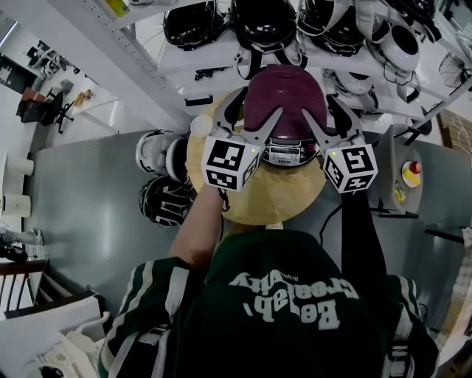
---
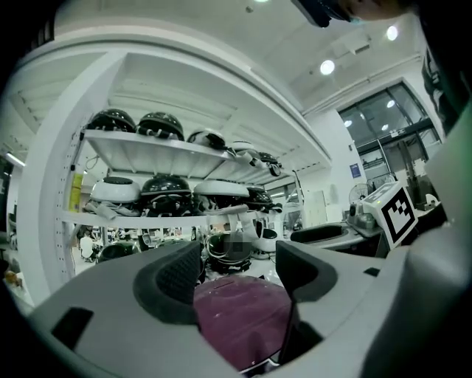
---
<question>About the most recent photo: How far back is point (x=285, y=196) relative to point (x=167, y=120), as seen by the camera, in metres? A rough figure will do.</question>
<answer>4.8 m</answer>
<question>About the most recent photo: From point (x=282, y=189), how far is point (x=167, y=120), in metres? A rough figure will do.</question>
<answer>5.7 m</answer>
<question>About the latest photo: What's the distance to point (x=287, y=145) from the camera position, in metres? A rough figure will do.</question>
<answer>2.5 m</answer>
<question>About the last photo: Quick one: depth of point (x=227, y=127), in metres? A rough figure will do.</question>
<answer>1.7 m</answer>
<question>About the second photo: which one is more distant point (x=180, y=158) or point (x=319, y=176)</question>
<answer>point (x=319, y=176)</answer>
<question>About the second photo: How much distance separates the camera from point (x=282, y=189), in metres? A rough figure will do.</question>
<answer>5.4 m</answer>
